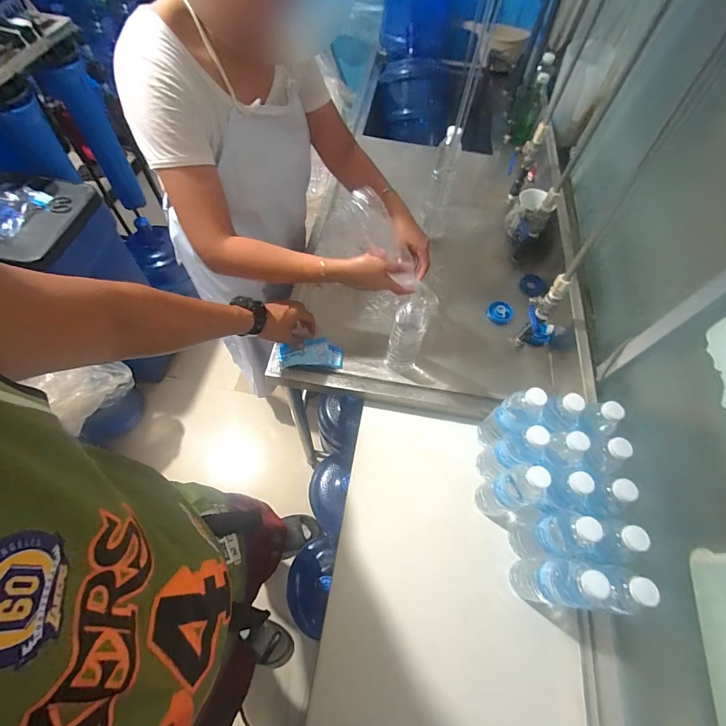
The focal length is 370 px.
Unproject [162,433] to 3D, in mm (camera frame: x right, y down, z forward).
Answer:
(-897, 315, 1648)

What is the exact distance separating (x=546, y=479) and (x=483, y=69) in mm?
1670

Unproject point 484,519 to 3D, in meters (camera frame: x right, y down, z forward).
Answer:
(0.231, 0.297, 0.702)

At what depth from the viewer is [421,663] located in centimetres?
63.3

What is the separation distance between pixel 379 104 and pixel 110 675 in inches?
67.40

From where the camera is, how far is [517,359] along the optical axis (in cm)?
85.4

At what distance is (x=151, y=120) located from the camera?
1.835 ft

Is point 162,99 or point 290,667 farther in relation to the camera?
point 290,667

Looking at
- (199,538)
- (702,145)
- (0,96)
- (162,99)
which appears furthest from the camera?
(0,96)

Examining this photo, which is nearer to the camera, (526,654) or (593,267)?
(526,654)

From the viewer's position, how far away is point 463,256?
1.054 meters

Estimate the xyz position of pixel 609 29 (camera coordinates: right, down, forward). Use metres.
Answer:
(0.726, -0.982, 1.085)

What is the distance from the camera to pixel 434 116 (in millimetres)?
1397

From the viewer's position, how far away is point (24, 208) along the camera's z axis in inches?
41.03

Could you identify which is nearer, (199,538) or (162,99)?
(199,538)

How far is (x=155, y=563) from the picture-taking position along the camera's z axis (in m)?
0.323

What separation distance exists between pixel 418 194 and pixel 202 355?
1.187 m

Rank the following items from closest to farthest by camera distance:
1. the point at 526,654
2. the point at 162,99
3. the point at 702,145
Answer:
the point at 162,99, the point at 526,654, the point at 702,145

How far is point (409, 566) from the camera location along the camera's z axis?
2.252 feet

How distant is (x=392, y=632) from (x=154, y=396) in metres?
1.479

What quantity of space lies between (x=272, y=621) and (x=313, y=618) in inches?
16.99

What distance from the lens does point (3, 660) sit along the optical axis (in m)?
0.190

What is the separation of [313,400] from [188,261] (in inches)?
37.61
